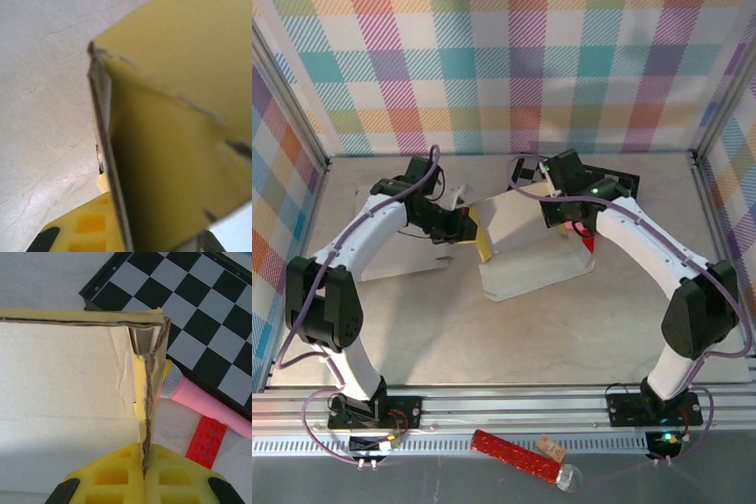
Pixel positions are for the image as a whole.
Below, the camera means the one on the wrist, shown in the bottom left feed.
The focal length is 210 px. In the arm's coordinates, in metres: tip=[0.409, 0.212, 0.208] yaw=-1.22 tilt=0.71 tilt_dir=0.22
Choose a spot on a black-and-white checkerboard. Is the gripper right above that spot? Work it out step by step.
Black-and-white checkerboard: pixel (227, 330)
Spot straight below the gripper: (128, 441)
Error right in the image ≈ 0.132 m
Error up in the image ≈ 0.140 m
Image right, in the arm's axes = (cos(yaw), sin(yaw)) = (cos(-1.22), sin(-1.22)) = (0.344, -0.939)
Image up, in the arm's axes = (-sin(yaw), cos(yaw)) = (0.939, 0.344)
Move = error right * image right + error up * image up = 0.132 * (0.344, -0.939) + 0.140 * (0.939, 0.344) = (0.177, -0.076) m
New position = tip + move = (0.409, 0.212) + (0.177, -0.076) = (0.586, 0.136) m
Distance to move = sqrt(0.177^2 + (-0.076)^2) = 0.193 m
Lined up (within 0.02 m)? 0.193 >= 0.02, so no
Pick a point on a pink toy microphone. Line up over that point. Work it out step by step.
Pink toy microphone: pixel (210, 404)
Spot straight below the gripper: (128, 441)
Error right in the image ≈ 0.106 m
Error up in the image ≈ 0.043 m
Image right, in the arm's axes = (cos(yaw), sin(yaw)) = (cos(-1.22), sin(-1.22)) = (0.344, -0.939)
Image up, in the arm's axes = (-sin(yaw), cos(yaw)) = (0.939, 0.344)
Move = error right * image right + error up * image up = 0.106 * (0.344, -0.939) + 0.043 * (0.939, 0.344) = (0.077, -0.085) m
New position = tip + move = (0.409, 0.212) + (0.077, -0.085) = (0.486, 0.127) m
Distance to move = sqrt(0.077^2 + (-0.085)^2) = 0.115 m
Lined up to begin with (within 0.02 m)? 0.115 >= 0.02, so no
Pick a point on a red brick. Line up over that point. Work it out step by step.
Red brick: pixel (208, 441)
Spot straight below the gripper: (128, 441)
Error right in the image ≈ 0.105 m
Error up in the image ≈ -0.003 m
Image right, in the arm's axes = (cos(yaw), sin(yaw)) = (cos(-1.22), sin(-1.22)) = (0.344, -0.939)
Image up, in the arm's axes = (-sin(yaw), cos(yaw)) = (0.939, 0.344)
Move = error right * image right + error up * image up = 0.105 * (0.344, -0.939) + (-0.003) * (0.939, 0.344) = (0.033, -0.100) m
New position = tip + move = (0.409, 0.212) + (0.033, -0.100) = (0.442, 0.112) m
Distance to move = sqrt(0.033^2 + (-0.100)^2) = 0.105 m
Lined up to begin with (within 0.02 m)? 0.105 >= 0.02, so no
